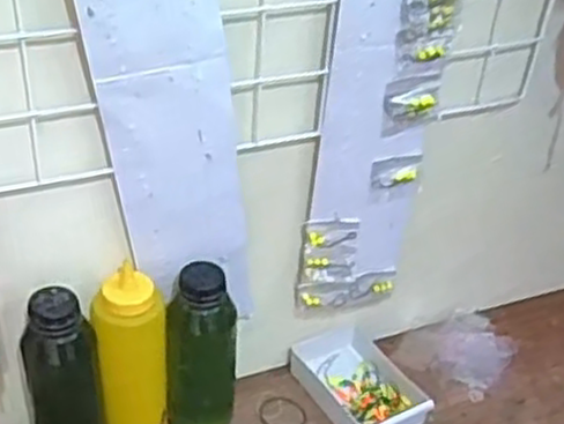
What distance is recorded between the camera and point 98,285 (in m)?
0.737

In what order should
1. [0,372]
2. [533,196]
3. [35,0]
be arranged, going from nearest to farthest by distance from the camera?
[35,0] → [0,372] → [533,196]

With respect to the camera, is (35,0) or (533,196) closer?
(35,0)

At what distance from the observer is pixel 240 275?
2.546 feet

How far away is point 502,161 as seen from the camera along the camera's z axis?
2.857ft

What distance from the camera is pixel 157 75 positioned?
0.635m

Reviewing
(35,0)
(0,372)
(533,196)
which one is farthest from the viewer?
(533,196)

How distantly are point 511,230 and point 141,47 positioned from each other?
19.19 inches

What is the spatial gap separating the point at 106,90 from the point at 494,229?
0.473m

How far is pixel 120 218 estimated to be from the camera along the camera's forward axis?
713 millimetres

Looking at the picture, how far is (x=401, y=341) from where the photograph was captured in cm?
96.4

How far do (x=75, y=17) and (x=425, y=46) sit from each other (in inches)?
10.69

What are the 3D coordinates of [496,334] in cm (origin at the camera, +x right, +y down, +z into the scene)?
(23.9, 13.7, 95.0)

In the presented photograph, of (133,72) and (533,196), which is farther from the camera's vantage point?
(533,196)

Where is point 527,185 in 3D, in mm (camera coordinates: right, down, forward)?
(258, -27, 912)

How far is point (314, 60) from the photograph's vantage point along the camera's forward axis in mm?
714

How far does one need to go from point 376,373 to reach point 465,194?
8.15 inches

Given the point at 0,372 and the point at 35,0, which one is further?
the point at 0,372

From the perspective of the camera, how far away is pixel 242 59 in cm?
68.3

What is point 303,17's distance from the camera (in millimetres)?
693

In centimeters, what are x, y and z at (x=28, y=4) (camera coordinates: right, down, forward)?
(-16.4, -13.3, 58.4)

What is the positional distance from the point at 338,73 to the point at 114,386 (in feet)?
1.111

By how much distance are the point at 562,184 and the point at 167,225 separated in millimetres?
437
